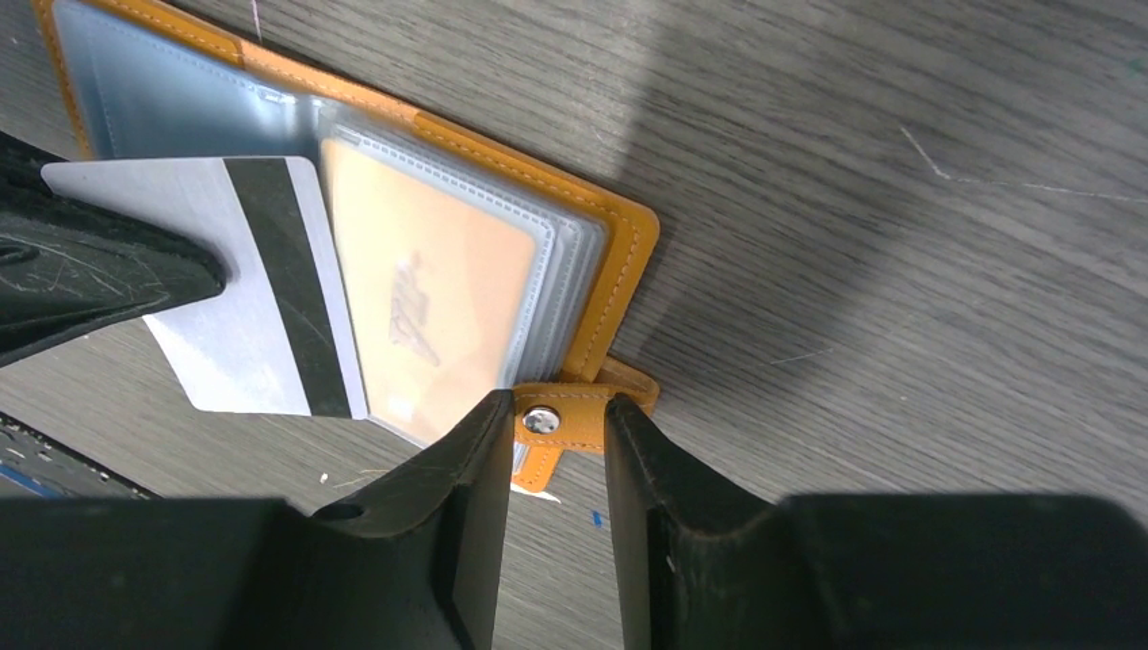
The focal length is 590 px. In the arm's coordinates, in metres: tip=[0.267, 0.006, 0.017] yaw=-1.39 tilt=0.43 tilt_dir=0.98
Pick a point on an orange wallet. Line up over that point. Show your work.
Orange wallet: pixel (596, 375)
Spot straight below the gripper: (555, 403)
Gap right in the picture ≈ 0.010 m
Gap up in the picture ≈ 0.008 m
Picture right, in the arm's axes = (cos(yaw), sin(yaw)) = (cos(-1.39), sin(-1.39)) = (0.180, -0.984)
Picture up, in the arm's axes = (-sin(yaw), cos(yaw)) = (0.984, 0.180)
Move = gap right × picture right + gap up × picture up = 0.010 × (0.180, -0.984) + 0.008 × (0.984, 0.180) = (0.010, -0.008) m
New position = tip + move = (0.267, 0.006) + (0.010, -0.008) = (0.277, -0.002) m
Distance to move = √(0.010² + (-0.008)²) = 0.013 m
Lined up before the move (within 0.02 m)? 0.013 < 0.02, so yes
